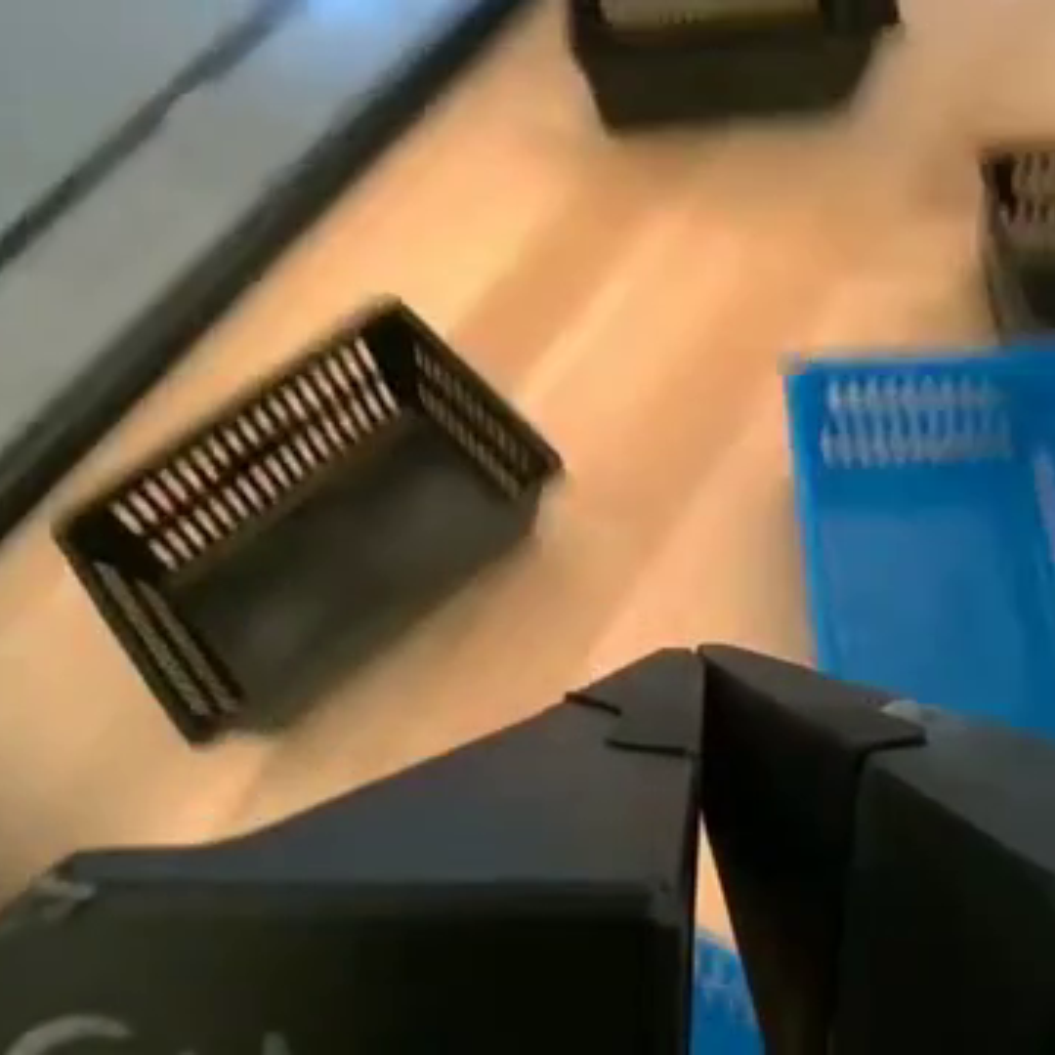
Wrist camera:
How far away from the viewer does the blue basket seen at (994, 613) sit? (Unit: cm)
roughly 37.9 cm
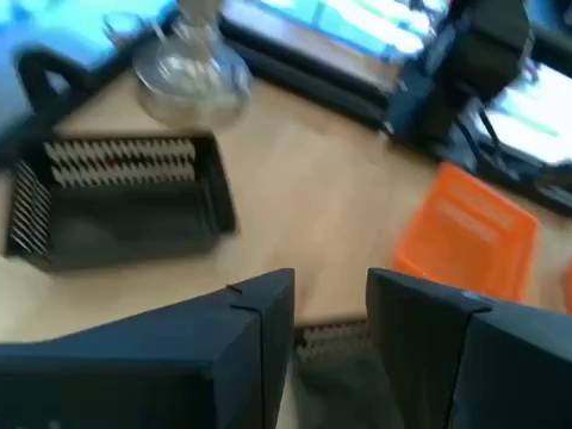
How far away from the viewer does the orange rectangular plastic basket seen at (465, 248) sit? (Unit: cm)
roughly 45.6 cm
